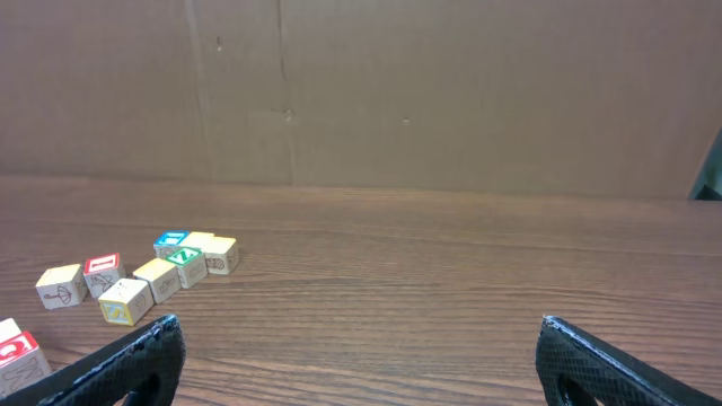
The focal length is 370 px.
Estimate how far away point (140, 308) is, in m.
0.347
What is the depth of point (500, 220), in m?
0.530
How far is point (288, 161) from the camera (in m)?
0.629
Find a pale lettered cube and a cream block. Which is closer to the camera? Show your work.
Pale lettered cube: at (126, 302), depth ≈ 33.1 cm
Cream block: at (156, 272), depth ≈ 36.9 cm
Depths: 33.1 < 36.9
Closer to the camera: pale lettered cube
